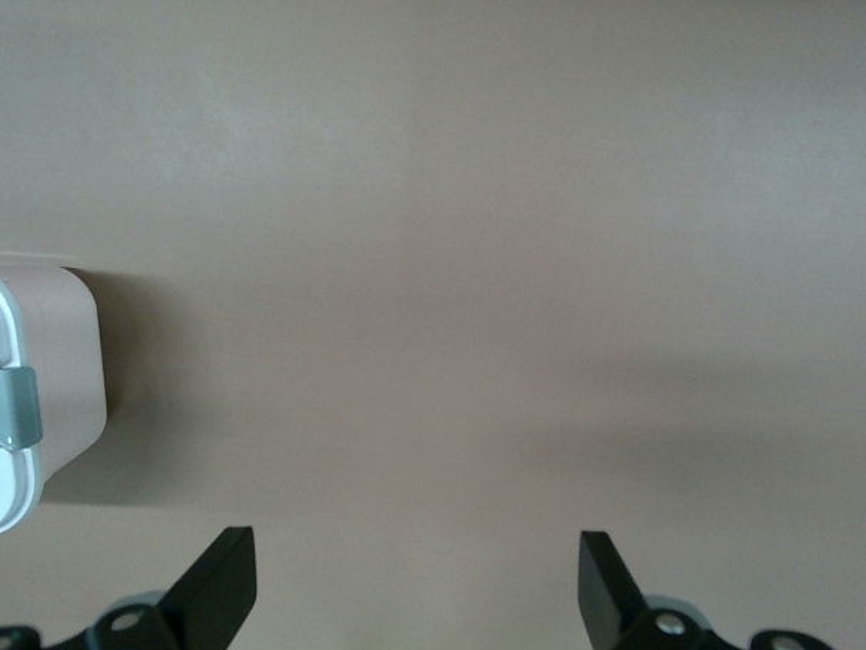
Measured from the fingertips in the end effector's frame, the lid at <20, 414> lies 0.327 m left, 0.024 m down and 0.261 m forward.
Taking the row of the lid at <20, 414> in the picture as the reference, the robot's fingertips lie below it.
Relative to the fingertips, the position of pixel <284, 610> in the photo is lower.
